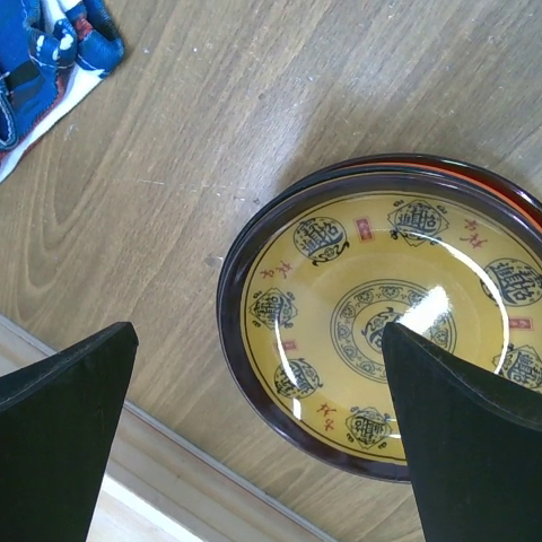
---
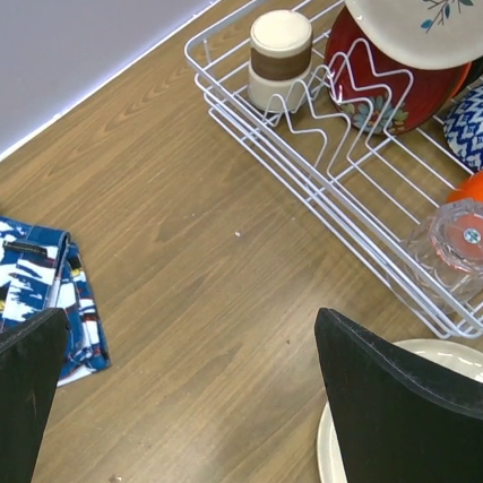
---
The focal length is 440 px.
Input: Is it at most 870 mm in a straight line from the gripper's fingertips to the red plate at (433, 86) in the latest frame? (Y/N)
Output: Y.
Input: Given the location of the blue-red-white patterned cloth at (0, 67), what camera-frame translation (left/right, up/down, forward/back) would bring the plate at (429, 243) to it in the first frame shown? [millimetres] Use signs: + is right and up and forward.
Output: (-198, 91, 42)
